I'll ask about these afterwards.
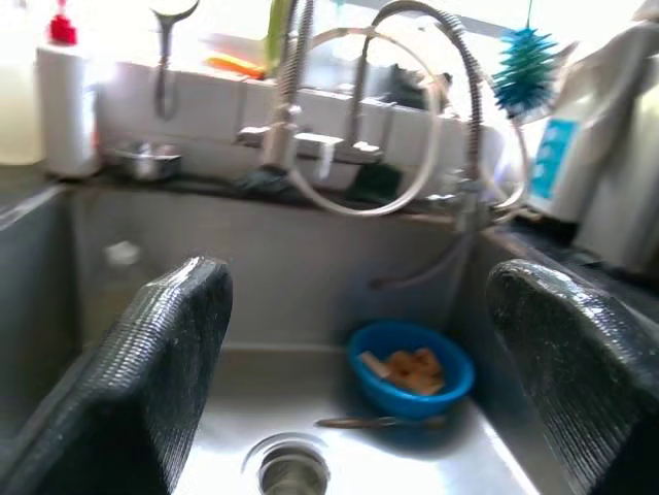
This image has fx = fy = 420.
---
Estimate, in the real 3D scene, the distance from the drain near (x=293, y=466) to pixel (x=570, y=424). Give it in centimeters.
43.7 cm
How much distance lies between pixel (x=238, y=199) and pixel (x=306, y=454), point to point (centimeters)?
30.9 cm
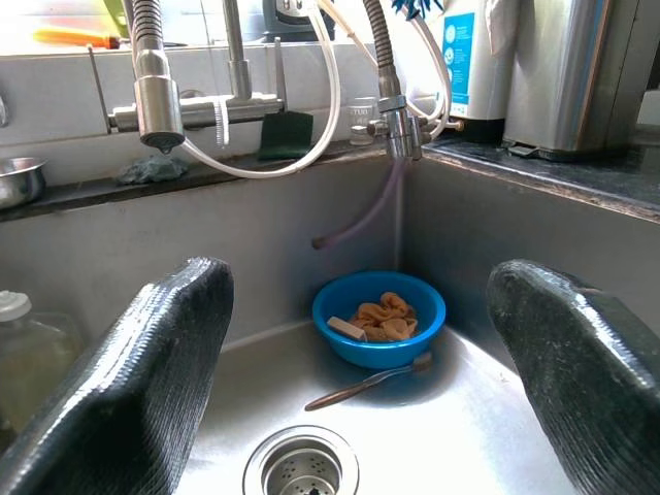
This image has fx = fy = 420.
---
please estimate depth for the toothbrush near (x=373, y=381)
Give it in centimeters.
48.0 cm
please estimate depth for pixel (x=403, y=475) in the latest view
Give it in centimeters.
38.1 cm
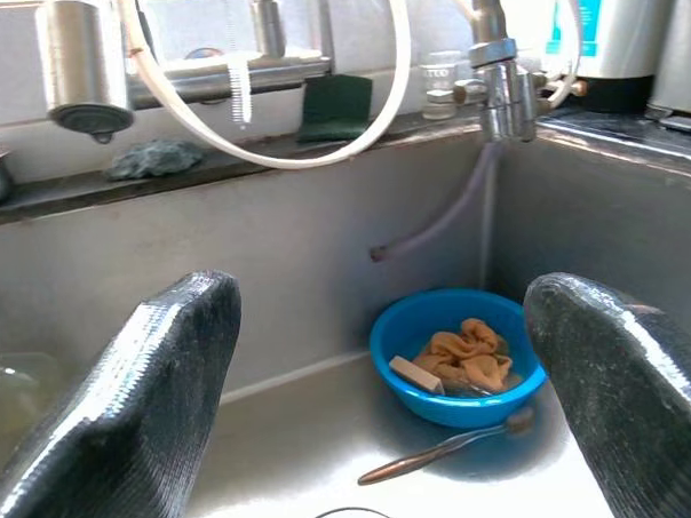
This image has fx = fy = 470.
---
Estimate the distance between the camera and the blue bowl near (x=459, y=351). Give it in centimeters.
45.0 cm
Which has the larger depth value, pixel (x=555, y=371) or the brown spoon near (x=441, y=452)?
the brown spoon near (x=441, y=452)
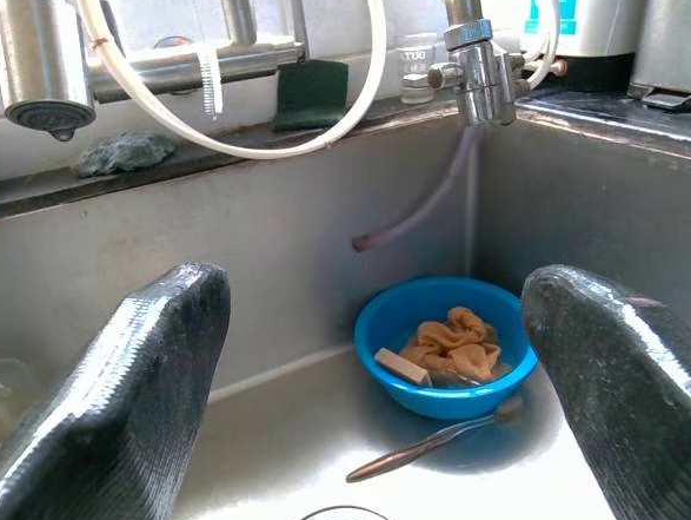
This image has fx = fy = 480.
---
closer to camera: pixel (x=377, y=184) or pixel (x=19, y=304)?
pixel (x=19, y=304)
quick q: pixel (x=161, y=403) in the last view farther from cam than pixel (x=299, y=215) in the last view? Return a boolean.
false
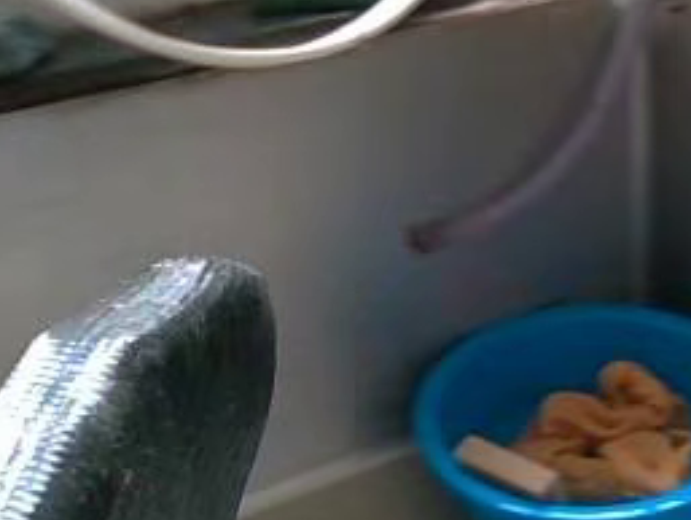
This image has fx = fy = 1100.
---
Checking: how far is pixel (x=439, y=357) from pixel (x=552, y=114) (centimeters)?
13.9 cm
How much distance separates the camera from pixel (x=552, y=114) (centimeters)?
53.0 cm
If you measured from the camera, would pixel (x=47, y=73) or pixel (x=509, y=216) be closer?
pixel (x=47, y=73)
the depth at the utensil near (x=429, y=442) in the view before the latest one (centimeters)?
39.5 cm
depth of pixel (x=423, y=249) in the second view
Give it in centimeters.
55.9 cm
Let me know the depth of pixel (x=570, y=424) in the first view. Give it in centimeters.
7.0 cm
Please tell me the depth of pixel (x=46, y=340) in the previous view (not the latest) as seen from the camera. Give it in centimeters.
36.9 cm
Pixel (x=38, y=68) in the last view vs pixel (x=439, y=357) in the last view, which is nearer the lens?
pixel (x=38, y=68) in the last view
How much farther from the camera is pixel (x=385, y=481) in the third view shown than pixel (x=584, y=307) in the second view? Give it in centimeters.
30.4 cm
